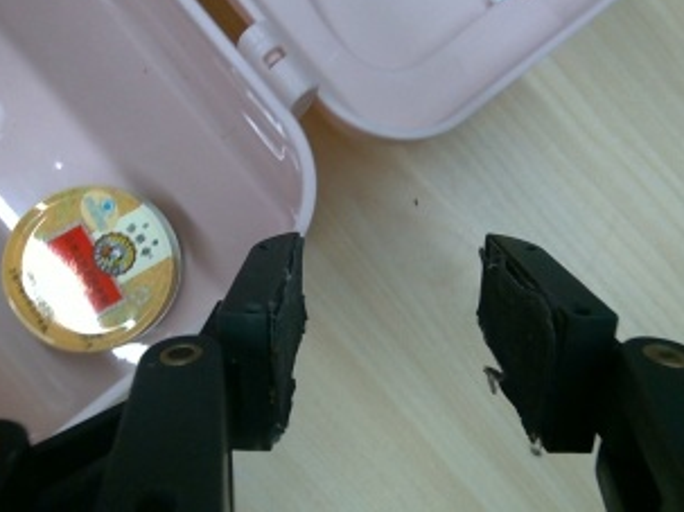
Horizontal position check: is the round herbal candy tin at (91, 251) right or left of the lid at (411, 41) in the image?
left
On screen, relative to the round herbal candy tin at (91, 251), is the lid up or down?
up
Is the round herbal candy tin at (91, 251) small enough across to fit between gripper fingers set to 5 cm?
no
